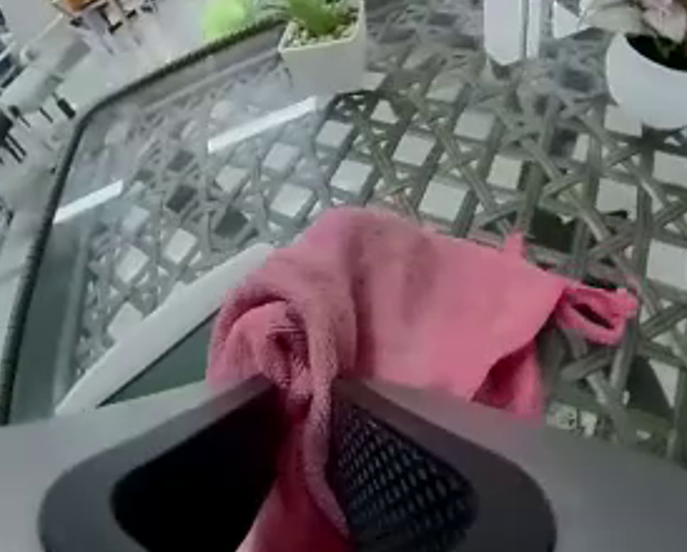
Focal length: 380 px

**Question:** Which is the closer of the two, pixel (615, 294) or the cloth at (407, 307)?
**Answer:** cloth at (407, 307)

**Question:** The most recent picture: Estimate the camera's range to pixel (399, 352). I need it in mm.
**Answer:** 126

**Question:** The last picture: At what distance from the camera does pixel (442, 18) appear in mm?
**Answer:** 265

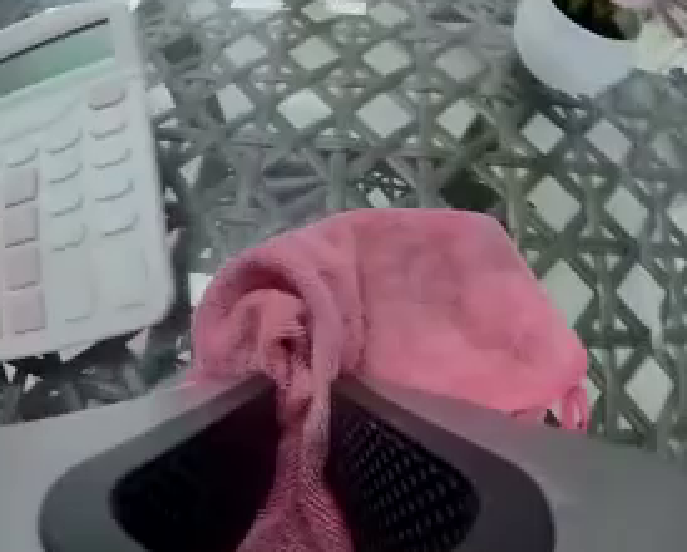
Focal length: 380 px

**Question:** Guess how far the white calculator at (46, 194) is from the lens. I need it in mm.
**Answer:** 120

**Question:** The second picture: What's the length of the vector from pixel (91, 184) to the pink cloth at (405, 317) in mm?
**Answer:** 125

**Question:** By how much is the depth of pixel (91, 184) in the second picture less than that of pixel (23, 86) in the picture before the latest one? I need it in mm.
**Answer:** 1054

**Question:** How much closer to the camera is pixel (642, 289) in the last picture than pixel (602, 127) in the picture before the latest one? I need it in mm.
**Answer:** 35

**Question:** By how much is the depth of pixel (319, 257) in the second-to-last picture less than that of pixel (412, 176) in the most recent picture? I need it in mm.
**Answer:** 47

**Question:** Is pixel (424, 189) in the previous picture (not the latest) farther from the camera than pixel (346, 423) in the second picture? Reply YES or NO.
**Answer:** YES

